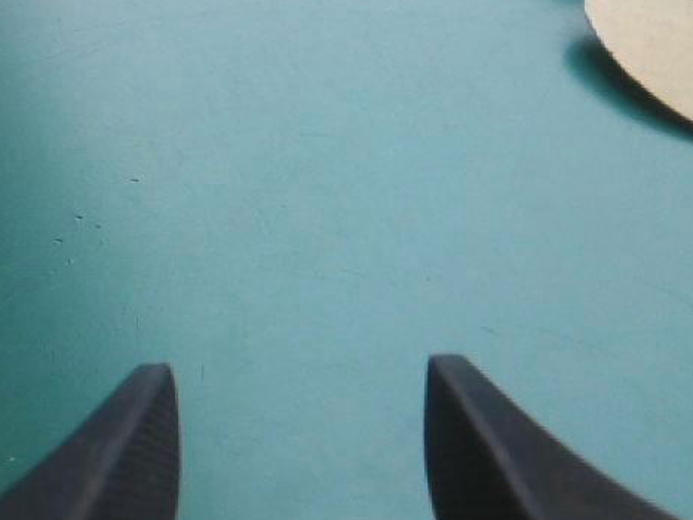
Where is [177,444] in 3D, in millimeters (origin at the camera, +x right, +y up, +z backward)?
(-27, -30, -118)

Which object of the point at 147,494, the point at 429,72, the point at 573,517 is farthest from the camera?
the point at 429,72

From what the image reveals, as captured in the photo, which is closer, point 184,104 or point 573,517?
point 573,517

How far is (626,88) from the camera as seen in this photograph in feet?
1.188

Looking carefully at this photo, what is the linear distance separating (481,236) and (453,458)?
217mm

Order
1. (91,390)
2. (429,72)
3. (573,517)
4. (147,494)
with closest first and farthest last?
(573,517), (147,494), (91,390), (429,72)

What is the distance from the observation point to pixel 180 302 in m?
0.290

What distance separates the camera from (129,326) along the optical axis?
284 mm

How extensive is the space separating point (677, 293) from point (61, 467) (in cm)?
27.4

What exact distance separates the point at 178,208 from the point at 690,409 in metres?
0.213

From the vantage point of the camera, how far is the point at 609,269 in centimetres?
30.9

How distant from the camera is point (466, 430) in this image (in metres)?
0.097

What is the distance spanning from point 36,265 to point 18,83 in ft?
0.349

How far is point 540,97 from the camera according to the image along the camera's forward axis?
356 mm

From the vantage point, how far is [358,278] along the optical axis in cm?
30.0

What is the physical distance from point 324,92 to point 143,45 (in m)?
0.098

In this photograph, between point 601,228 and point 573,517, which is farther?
point 601,228

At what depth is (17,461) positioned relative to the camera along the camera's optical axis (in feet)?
0.842

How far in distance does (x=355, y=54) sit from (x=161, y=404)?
29.1 cm

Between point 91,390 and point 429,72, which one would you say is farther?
point 429,72

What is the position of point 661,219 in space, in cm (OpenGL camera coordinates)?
(13.2, 1.8, -32.3)

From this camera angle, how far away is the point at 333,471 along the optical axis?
26.1cm

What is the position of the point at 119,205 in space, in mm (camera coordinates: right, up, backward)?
(-98, 23, -312)
